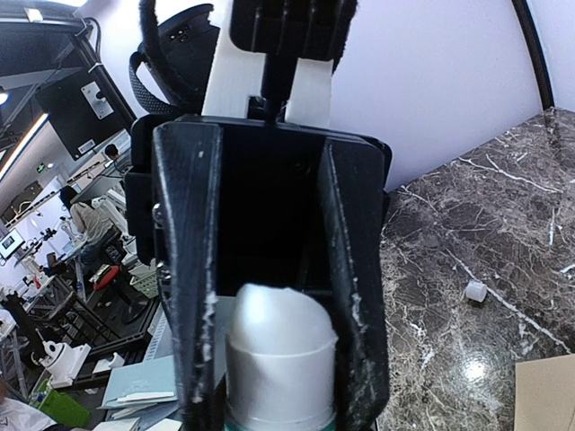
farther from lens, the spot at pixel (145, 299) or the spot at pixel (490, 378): The spot at pixel (145, 299)
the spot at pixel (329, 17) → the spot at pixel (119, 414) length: 27.6 inches
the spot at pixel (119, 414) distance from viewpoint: 18.8 inches
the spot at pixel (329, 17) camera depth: 3.4 inches
